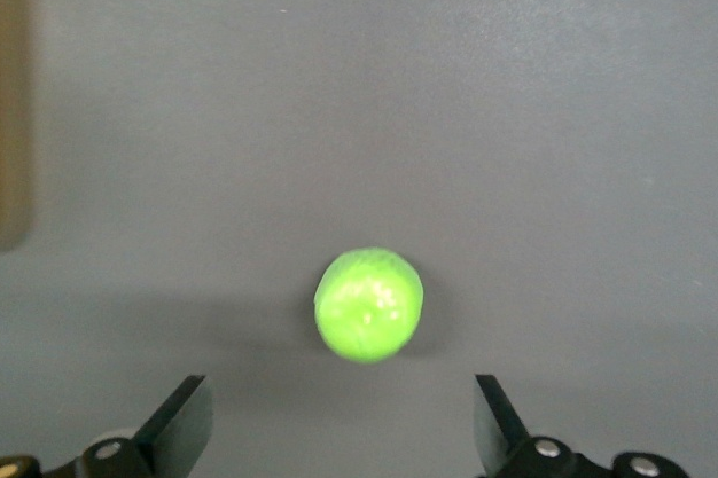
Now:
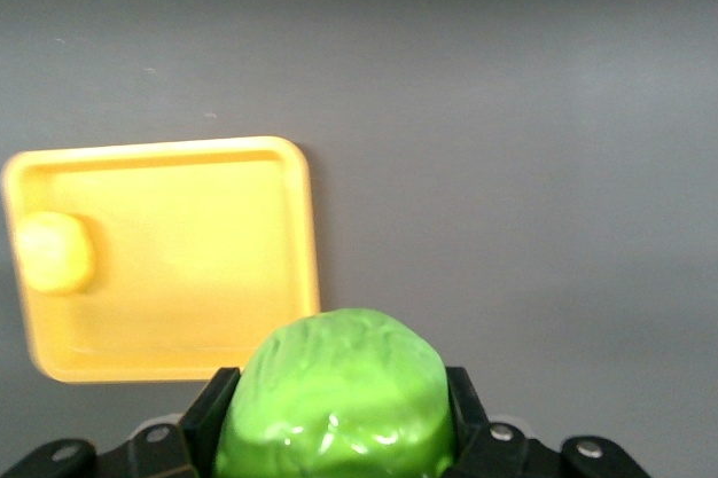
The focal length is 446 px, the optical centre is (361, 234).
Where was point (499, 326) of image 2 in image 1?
[259, 207]
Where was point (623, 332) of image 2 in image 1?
[439, 239]
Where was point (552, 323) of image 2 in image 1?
[336, 212]
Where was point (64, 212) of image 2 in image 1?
out of view
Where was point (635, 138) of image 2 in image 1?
out of view
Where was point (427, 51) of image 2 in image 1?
out of view
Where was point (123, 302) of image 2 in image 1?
out of view
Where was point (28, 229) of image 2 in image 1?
out of view
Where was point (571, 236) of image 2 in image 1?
[373, 79]
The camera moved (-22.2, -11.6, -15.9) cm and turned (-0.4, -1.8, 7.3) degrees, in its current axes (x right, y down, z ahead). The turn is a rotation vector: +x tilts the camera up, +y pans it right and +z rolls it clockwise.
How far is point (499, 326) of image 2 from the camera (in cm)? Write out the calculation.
Same point in image 1: (259, 207)
Lens distortion: small
With the camera's turn undone = (259, 207) rotated by (0.4, 1.8, -7.3) degrees = (271, 216)
Parallax in x = 271 - 499 = -228 px
Pixels from centre = 271 - 361 = -90 px
Depth = (focal length * move right - pixels from centre * move ahead) / parallax = (446 * (-22.2) - (-90) * (-15.9)) / (-228) = (-9901.2 - 1431) / (-228) = -11332.2 / (-228) = 49.7 cm
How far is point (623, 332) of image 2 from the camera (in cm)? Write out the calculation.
Same point in image 1: (439, 239)
Lens distortion: small
With the camera's turn undone = (439, 239) rotated by (0.4, 1.8, -7.3) degrees = (453, 225)
Parallax in x = 453 - 623 = -170 px
Pixels from centre = 453 - 361 = 92 px
Depth = (focal length * move right - pixels from centre * move ahead) / parallax = (446 * (-22.2) - 92 * (-15.9)) / (-170) = (-9901.2 - (-1462.8)) / (-170) = -8438.4 / (-170) = 49.6 cm
